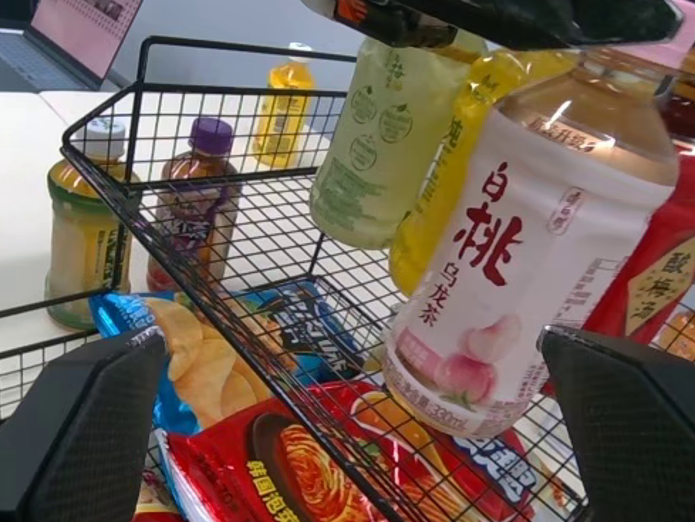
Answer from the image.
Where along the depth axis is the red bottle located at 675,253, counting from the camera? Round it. 8 inches
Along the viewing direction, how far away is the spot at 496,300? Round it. 7 inches
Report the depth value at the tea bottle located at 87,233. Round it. 13 inches
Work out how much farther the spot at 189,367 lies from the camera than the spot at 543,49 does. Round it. 6 inches
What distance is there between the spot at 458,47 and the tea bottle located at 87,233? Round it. 9 inches
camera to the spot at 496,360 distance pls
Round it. 7 inches
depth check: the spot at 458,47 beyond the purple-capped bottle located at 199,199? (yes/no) No
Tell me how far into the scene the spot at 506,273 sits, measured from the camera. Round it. 7 inches
